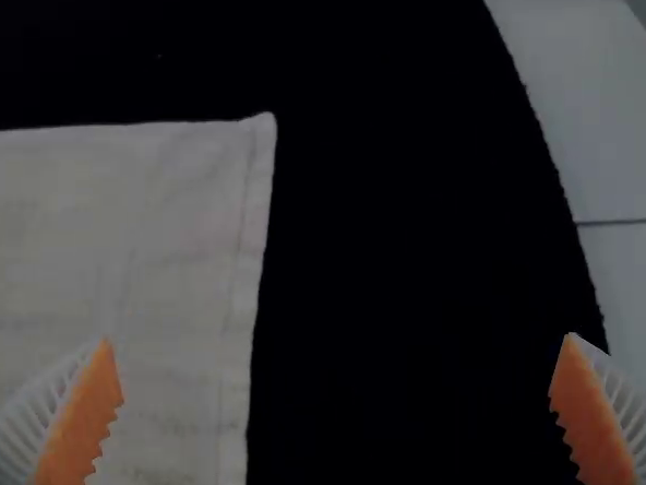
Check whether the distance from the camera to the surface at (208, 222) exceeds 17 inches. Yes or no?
No.
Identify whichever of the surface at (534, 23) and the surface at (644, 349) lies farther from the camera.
The surface at (534, 23).
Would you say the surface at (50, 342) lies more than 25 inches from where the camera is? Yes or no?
No.
